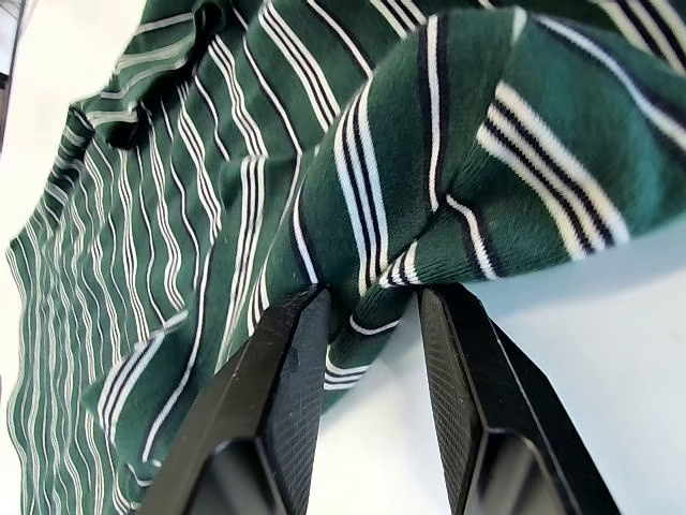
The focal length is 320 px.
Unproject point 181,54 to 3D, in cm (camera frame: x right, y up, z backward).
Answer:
(-9.5, 12.3, -18.0)

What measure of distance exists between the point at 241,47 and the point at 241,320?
12.4cm

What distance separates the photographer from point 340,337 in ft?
0.34

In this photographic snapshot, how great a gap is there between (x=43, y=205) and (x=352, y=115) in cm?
38.6

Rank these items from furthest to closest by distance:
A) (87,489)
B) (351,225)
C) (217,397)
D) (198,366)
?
(87,489)
(198,366)
(351,225)
(217,397)

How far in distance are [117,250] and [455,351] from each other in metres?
0.24

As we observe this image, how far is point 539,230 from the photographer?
0.07 metres

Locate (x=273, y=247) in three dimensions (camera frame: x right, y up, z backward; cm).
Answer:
(-2.6, 0.9, -10.7)

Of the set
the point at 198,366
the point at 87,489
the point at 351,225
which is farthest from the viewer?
the point at 87,489

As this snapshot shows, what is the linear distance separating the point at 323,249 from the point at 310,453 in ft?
0.17

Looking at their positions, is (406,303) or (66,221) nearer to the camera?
(406,303)

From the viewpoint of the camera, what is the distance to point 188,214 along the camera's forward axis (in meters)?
0.18

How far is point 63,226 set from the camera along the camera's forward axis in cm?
29.6

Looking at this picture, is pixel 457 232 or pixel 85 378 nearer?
pixel 457 232

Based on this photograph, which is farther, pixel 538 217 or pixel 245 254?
pixel 245 254

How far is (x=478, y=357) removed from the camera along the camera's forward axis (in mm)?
62

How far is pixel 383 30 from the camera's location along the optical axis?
10.5 centimetres

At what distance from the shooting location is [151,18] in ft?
0.62

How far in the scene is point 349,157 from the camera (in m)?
0.09

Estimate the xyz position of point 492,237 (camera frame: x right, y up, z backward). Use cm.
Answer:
(3.0, 0.8, -7.0)

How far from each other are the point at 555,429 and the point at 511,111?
59mm

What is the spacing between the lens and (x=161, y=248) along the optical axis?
0.19 m
